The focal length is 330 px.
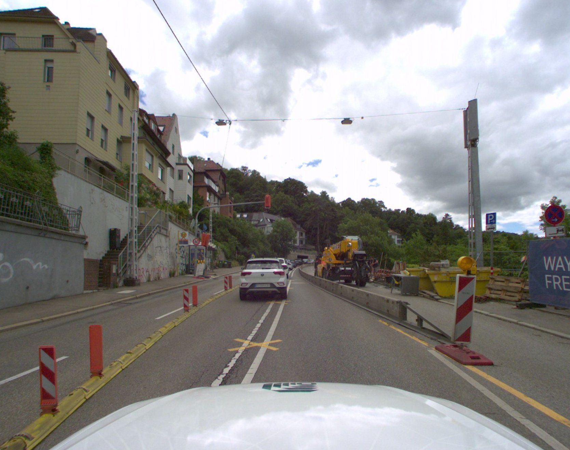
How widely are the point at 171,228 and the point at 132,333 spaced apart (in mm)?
19664

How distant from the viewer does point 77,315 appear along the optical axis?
31.2 ft

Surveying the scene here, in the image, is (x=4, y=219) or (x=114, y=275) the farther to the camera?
(x=114, y=275)

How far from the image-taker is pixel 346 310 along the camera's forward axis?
9.33m

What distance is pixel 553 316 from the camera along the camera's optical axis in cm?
819

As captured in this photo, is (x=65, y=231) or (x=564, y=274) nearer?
(x=564, y=274)

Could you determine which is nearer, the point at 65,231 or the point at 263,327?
the point at 263,327

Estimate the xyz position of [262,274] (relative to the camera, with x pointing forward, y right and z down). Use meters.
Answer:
(11.07, -0.78, 1.66)

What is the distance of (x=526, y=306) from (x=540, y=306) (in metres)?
0.32

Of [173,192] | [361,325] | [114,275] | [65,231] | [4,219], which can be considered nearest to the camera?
[361,325]

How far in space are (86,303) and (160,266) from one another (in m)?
11.2

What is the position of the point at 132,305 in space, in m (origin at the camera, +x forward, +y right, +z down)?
(11.27, -5.28, 2.77)

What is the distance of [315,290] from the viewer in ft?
51.6

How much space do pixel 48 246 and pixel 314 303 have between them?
31.4 feet

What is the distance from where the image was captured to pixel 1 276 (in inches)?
380

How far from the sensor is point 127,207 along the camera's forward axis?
71.7 ft

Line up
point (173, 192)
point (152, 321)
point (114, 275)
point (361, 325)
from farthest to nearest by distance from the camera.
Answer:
point (173, 192)
point (114, 275)
point (152, 321)
point (361, 325)

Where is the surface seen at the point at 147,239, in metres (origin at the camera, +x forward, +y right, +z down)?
(20.51, -8.54, 0.93)

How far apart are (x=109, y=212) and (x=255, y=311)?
14115 mm

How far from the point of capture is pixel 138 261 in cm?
1891

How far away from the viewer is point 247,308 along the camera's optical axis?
9.92m

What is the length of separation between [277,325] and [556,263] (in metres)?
7.48

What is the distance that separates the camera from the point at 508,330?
6.81m
